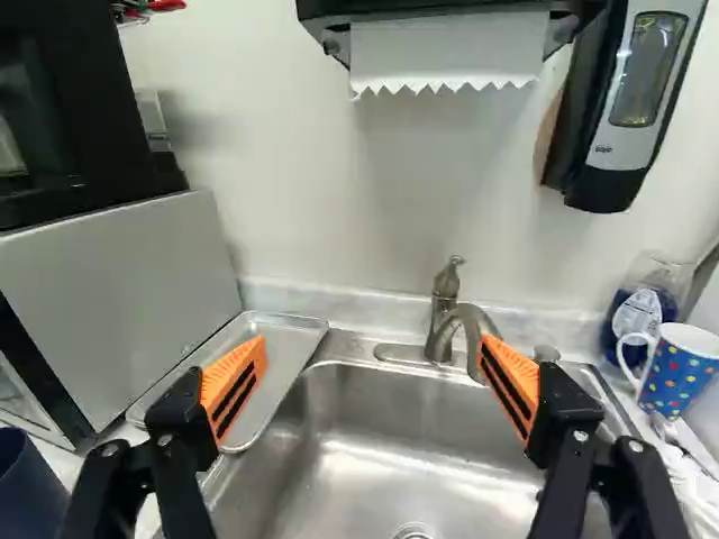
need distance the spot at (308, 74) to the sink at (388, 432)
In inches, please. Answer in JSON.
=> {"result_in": 26.9}
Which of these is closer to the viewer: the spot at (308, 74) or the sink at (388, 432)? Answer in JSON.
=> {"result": "spot at (308, 74)"}
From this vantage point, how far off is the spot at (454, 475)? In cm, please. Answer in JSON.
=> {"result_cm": 50.0}
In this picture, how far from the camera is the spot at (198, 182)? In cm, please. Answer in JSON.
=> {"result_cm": 59.2}
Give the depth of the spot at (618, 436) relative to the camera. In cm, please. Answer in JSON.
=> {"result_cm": 37.9}
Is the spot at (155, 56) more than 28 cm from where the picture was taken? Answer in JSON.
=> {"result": true}
